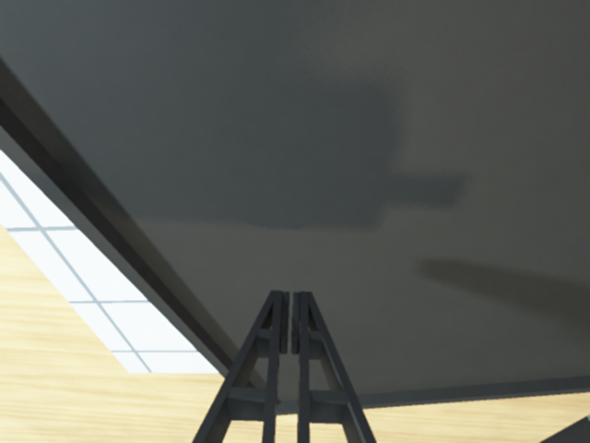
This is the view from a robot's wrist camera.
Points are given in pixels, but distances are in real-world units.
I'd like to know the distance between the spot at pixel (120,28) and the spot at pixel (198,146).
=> 37 mm
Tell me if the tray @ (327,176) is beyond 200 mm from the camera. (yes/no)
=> no
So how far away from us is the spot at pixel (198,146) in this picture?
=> 114 mm
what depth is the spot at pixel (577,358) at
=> 199 mm
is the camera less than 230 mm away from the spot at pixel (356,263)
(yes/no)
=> yes
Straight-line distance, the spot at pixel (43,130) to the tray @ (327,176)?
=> 92 mm
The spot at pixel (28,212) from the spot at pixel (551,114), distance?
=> 187 mm
